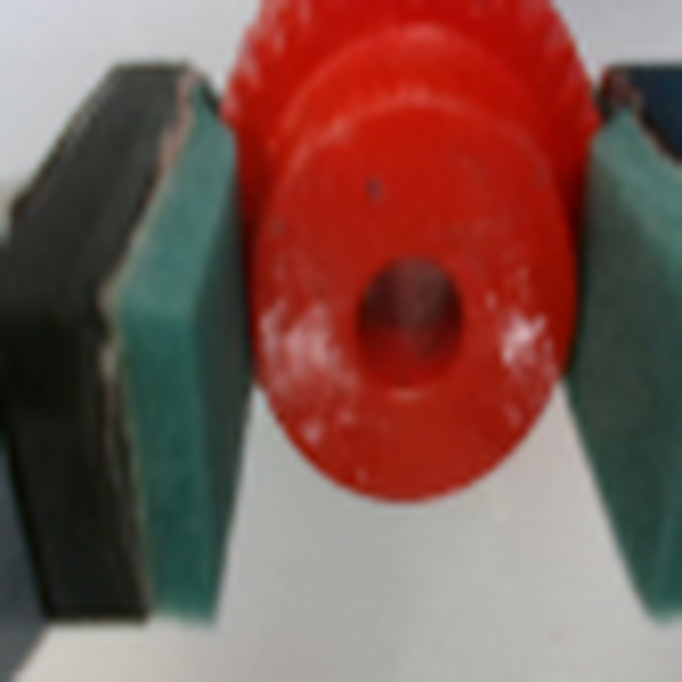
The direct distance between the surface at column 466, row 588 and the surface at column 564, row 474 works out to 9.4 centimetres.
The camera sees the surface at column 304, row 531 at a depth of 33.6 centimetres.
The z-distance from the camera to the surface at column 466, row 588 is 36.1 centimetres.
Seen from the camera, the surface at column 280, row 629 lies at a depth of 36.3 centimetres.
The real-world distance between the surface at column 280, row 629 and the surface at column 410, row 523 is approximately 11.0 centimetres.
The depth of the surface at column 320, row 539 is 33.9 centimetres.
Relative to the camera, the surface at column 410, row 523 sits at a depth of 34.4 centimetres.
